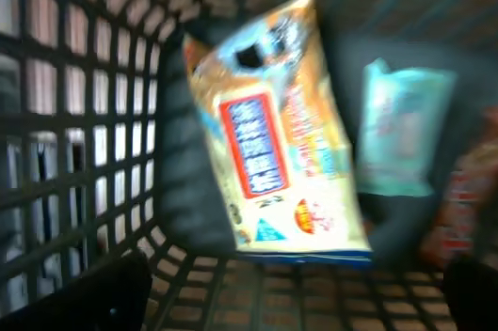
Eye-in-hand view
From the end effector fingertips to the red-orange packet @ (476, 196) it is 28.8 centimetres.
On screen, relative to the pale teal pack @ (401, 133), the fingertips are lower.
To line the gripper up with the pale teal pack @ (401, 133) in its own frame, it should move 10.0 centimetres to the right and 3.0 centimetres down.
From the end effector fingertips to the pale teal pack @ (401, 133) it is 22.4 centimetres.
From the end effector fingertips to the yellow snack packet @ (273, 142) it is 16.0 centimetres.
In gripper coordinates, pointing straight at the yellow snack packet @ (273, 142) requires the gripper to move down.
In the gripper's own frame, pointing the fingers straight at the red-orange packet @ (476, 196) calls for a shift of 18.8 centimetres to the right and 9.7 centimetres down.
